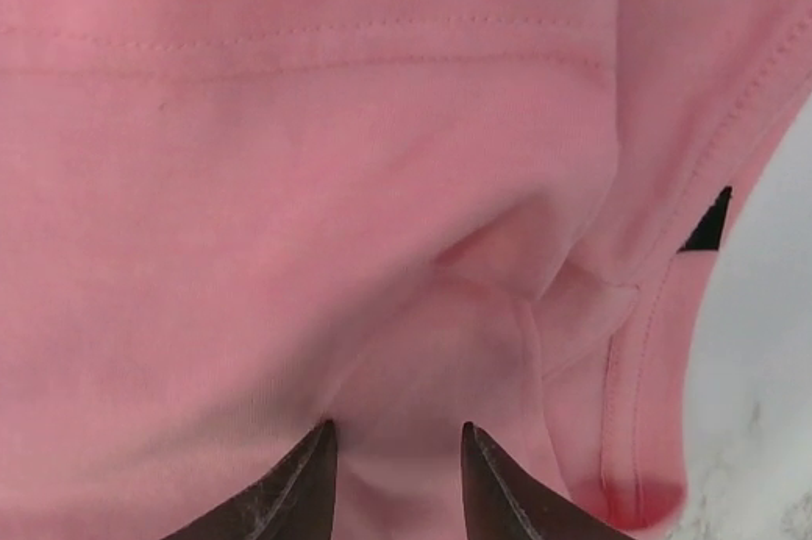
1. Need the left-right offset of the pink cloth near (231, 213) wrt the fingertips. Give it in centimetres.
3.4 centimetres left
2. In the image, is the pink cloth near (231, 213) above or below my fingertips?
above
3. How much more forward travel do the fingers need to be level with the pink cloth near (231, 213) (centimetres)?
2.3 centimetres
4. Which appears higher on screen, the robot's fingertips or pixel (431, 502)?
the robot's fingertips
